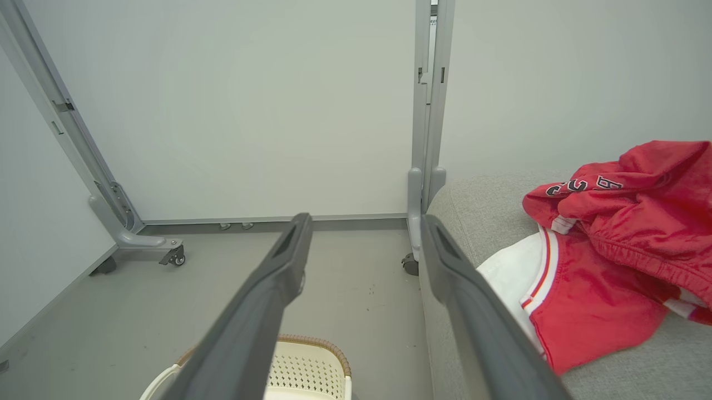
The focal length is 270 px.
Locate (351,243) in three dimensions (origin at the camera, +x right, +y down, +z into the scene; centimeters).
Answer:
(-2.1, 7.6, 94.4)

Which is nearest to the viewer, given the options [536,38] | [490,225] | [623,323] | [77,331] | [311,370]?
[623,323]

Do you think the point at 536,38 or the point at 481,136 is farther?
the point at 481,136

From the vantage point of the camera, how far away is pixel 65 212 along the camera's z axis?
2.368 ft

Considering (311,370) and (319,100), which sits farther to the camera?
(319,100)

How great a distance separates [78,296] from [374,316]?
3.055 feet

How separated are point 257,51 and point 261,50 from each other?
0.01 meters

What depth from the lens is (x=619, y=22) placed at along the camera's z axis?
1.874ft

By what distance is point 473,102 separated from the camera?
0.70 m

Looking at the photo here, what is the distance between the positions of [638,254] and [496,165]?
62.1 cm

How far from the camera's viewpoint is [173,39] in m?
0.66

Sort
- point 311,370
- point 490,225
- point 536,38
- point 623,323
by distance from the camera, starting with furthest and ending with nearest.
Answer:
point 536,38, point 311,370, point 490,225, point 623,323

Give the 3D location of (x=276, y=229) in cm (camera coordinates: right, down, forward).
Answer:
(-30.6, 3.2, 103.0)

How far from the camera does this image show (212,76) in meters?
0.70

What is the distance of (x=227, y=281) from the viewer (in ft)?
2.73

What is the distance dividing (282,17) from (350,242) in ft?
2.15

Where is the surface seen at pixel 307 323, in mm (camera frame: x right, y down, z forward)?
(-128, 262, 691)

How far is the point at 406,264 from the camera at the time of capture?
2.585 feet

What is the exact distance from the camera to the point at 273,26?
63.5 centimetres

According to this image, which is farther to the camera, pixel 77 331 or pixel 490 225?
pixel 77 331

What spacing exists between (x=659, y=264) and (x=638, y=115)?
2.466ft

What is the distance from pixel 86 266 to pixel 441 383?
3.331 feet

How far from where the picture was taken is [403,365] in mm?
588
